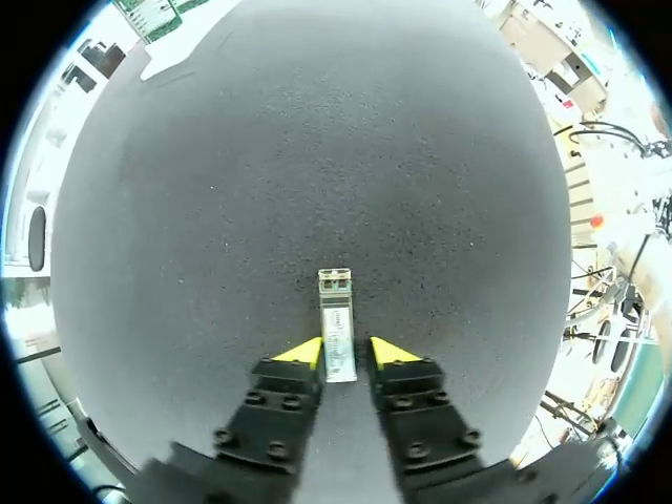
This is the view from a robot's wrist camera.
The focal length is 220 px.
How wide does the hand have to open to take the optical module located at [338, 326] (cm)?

1.5 cm.

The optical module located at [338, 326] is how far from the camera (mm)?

99 mm.

